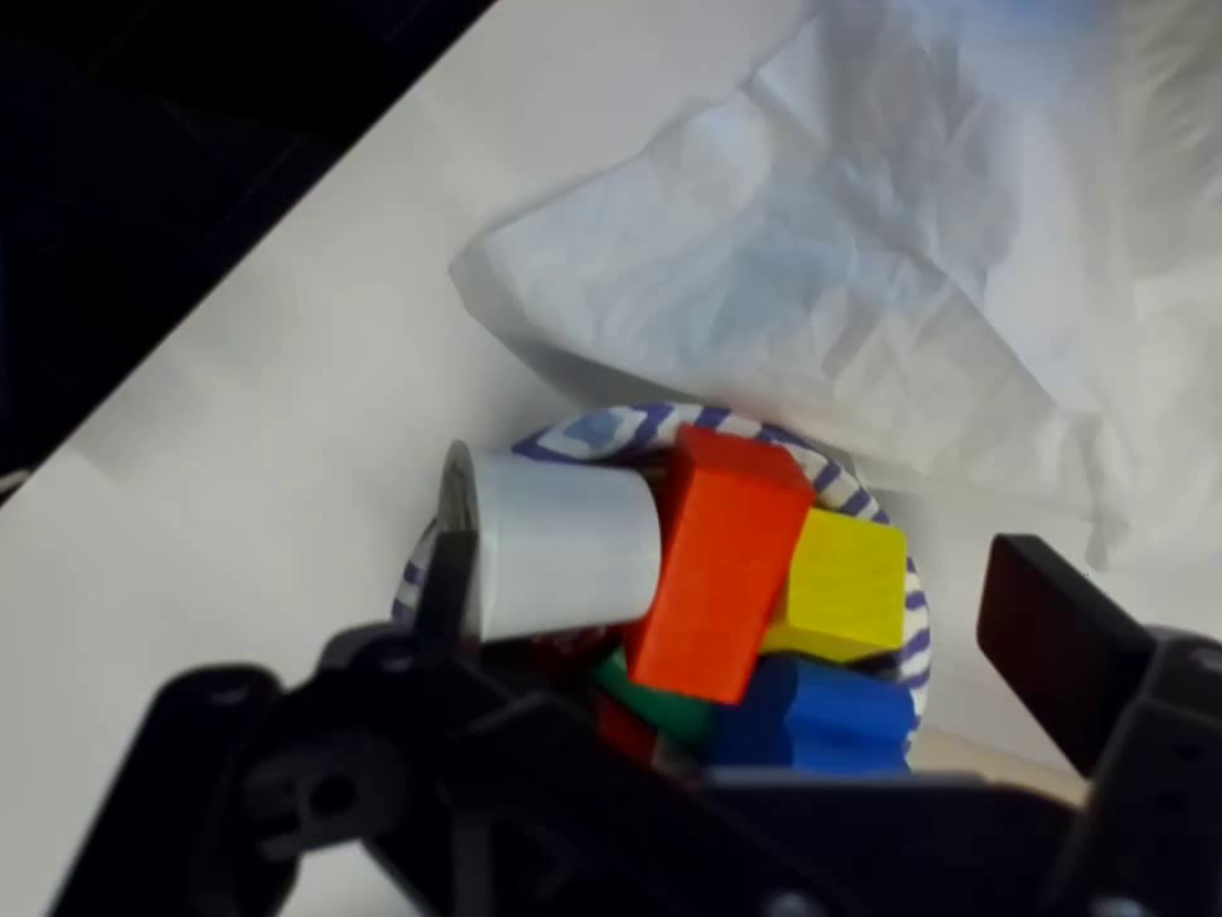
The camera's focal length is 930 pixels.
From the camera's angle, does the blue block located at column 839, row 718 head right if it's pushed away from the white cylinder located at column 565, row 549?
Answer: Yes.
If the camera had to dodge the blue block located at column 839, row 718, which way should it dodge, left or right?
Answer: Left.
